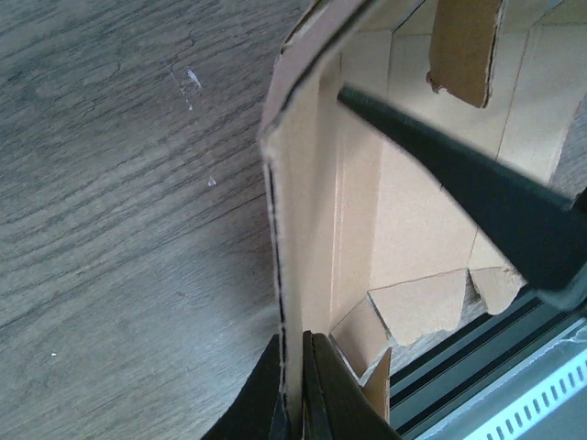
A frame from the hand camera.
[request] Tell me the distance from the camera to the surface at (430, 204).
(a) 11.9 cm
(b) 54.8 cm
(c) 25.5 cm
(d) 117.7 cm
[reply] (c)
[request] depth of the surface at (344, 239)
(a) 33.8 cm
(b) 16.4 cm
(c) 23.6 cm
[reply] (c)
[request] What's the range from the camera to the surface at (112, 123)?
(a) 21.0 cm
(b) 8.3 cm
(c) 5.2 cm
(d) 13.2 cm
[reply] (a)
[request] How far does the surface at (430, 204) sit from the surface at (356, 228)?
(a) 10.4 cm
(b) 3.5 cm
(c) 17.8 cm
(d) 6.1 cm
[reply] (d)
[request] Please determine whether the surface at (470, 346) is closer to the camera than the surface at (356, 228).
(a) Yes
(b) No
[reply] (b)
